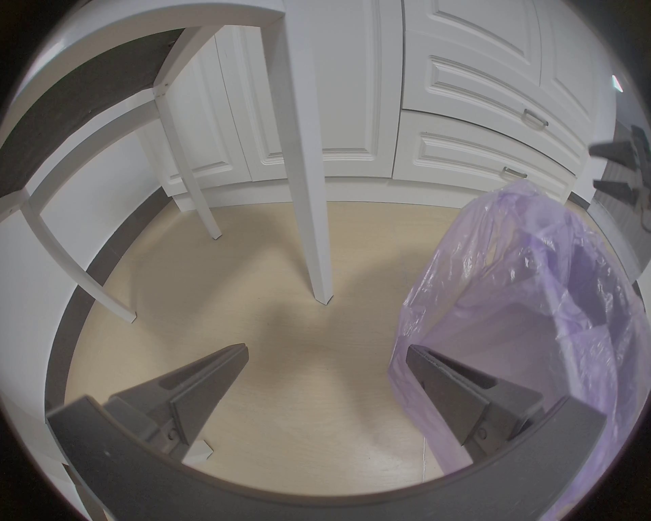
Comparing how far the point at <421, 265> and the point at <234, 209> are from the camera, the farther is the point at <234, 209>.
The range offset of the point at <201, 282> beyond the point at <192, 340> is 90 mm.
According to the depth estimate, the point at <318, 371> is 235 mm from the camera.
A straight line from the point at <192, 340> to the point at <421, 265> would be 486 mm long.
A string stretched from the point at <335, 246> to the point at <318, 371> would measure 261 mm.
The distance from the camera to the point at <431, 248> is 376 mm.
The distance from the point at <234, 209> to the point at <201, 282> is 294 mm.
